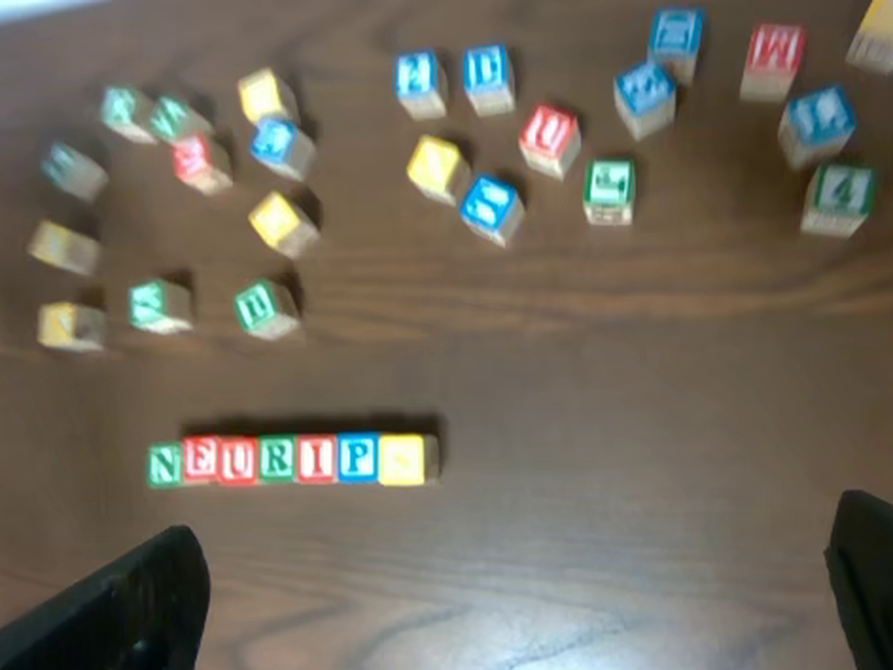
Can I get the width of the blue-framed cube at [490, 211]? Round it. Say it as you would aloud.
four centimetres
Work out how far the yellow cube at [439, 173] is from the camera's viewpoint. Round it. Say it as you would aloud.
forty-two centimetres
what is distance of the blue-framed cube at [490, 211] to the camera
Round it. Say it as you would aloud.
forty centimetres
